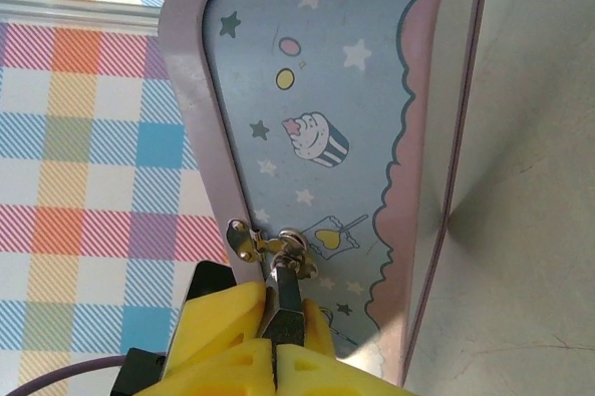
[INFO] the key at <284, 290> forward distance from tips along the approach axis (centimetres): 3.1
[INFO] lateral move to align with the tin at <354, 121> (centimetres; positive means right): 2.0
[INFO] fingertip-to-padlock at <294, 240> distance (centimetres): 5.1
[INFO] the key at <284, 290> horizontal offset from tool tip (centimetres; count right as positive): 0.3
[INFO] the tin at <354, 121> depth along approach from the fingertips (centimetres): 3.3
